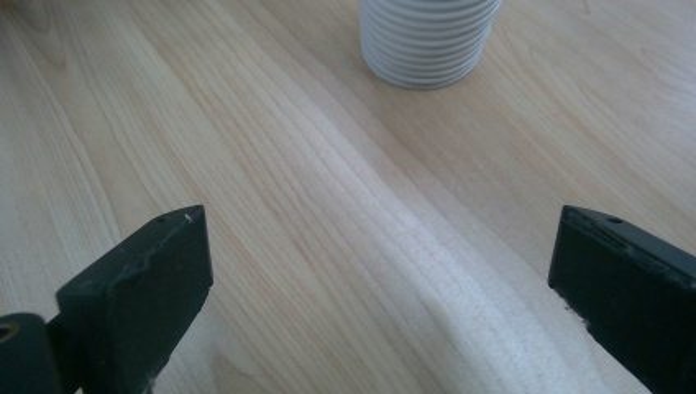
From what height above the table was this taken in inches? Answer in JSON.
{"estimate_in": 6.4}
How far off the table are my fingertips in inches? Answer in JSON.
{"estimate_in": 2.3}
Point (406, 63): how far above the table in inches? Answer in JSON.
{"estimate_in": 0.8}
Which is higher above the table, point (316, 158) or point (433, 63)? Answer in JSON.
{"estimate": "point (433, 63)"}
